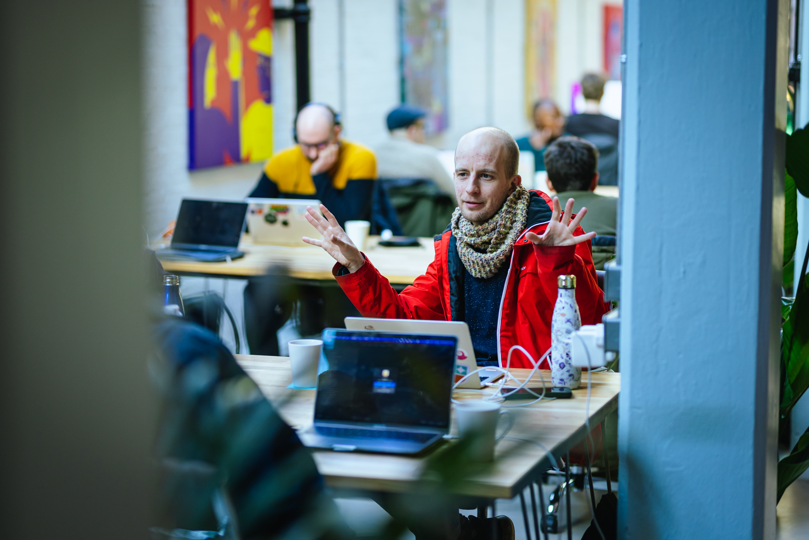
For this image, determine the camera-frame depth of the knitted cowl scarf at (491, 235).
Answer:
3.45 meters.
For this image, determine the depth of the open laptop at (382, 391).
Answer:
2.65 meters.
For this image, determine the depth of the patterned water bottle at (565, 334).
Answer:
2.90 meters.
